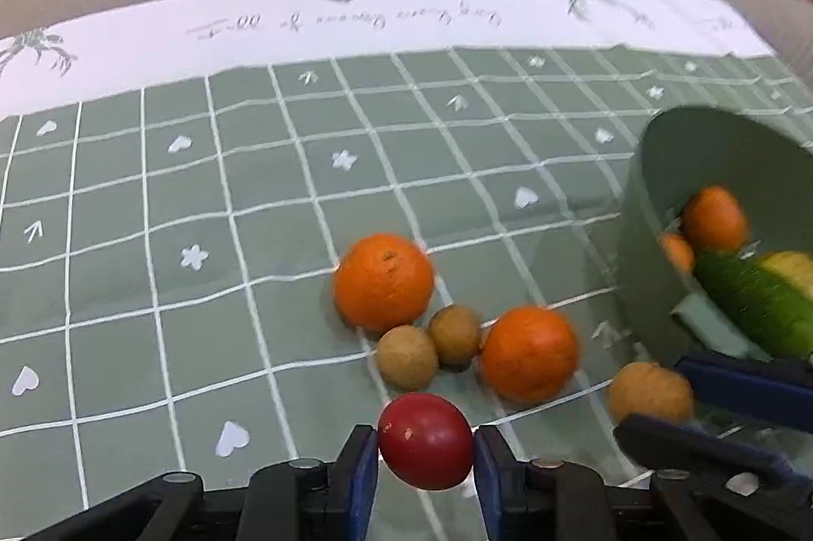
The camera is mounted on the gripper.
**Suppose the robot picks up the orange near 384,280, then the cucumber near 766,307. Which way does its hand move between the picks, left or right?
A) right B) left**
A

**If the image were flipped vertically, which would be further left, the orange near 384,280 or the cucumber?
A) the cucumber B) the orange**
B

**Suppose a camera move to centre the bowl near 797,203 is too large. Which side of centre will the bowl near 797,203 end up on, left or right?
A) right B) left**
B

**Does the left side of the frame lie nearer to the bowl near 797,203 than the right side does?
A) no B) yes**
A

